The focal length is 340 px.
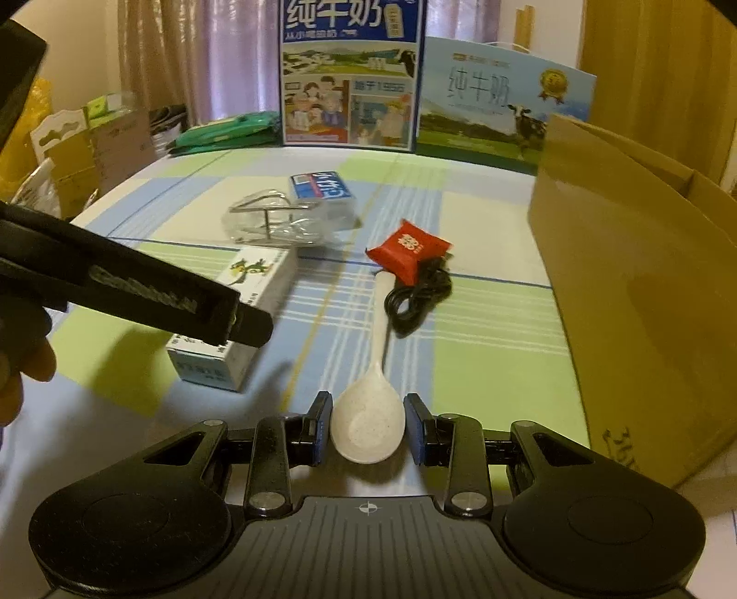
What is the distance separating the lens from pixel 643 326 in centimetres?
12.0

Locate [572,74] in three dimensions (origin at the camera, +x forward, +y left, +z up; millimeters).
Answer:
(348, -307, 363)

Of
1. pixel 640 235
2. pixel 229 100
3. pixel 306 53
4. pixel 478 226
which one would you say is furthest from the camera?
pixel 229 100

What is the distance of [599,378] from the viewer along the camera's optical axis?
0.515 ft

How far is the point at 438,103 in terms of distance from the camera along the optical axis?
17.12 inches

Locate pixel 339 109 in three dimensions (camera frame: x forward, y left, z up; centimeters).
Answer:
(46.7, 4.2, 32.5)

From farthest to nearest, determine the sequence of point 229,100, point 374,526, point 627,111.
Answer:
point 229,100 > point 627,111 > point 374,526

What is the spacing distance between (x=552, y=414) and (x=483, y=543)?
0.498 ft

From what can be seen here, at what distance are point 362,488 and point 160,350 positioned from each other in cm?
15.2

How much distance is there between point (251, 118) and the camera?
1.615 feet

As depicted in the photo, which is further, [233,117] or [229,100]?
[229,100]

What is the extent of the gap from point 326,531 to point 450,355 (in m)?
0.165

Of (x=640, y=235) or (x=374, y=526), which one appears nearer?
(x=374, y=526)

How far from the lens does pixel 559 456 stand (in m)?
0.070

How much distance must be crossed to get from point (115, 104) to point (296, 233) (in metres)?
1.367

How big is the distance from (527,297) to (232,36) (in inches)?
63.20

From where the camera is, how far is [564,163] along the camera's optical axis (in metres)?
0.231

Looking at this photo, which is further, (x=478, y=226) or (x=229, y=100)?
(x=229, y=100)

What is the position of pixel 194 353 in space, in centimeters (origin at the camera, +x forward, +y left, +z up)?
(16.0, 8.8, -1.8)

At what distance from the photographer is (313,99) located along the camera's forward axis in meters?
0.459

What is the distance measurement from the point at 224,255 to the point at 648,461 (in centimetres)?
31.8

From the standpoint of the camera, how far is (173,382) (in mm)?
177

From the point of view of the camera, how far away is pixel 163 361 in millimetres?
188
